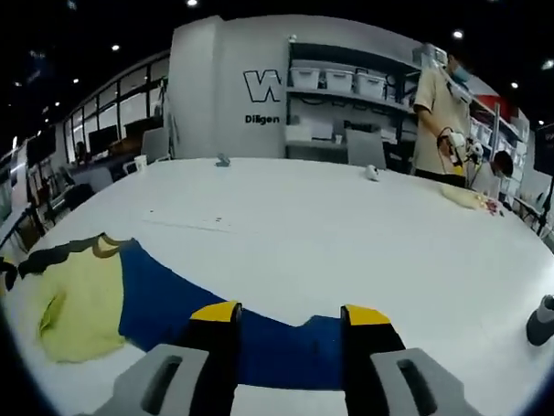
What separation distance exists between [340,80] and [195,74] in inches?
70.10

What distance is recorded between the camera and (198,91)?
200.6 cm

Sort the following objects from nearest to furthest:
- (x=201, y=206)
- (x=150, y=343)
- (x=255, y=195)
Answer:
(x=150, y=343), (x=201, y=206), (x=255, y=195)

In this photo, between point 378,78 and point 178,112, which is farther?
point 178,112

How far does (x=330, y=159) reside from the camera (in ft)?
7.62

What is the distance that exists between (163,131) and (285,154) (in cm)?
161.8

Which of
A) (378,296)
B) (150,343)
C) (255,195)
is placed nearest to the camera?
(150,343)

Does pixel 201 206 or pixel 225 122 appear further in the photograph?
pixel 225 122

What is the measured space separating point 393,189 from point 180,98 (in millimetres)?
2632

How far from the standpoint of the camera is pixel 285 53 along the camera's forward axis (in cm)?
192.8

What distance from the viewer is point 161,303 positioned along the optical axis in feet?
0.66

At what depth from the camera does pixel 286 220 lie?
1.317 feet

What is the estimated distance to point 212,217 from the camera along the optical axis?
16.24 inches

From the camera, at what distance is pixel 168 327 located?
6.63 inches

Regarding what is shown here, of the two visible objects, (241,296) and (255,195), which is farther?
(255,195)

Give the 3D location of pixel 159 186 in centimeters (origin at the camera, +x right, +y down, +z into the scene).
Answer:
(-41.6, -7.9, 59.1)

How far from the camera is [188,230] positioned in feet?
1.18

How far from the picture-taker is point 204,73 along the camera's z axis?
6.226 ft

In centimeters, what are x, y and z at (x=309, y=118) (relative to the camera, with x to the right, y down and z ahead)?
(40.7, -116.1, 228.2)

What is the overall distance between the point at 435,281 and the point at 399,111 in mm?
2527

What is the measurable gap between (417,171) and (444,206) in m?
0.53

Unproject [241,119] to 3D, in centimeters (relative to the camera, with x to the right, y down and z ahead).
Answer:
(-48.2, -120.3, 239.8)

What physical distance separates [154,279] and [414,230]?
0.53 meters
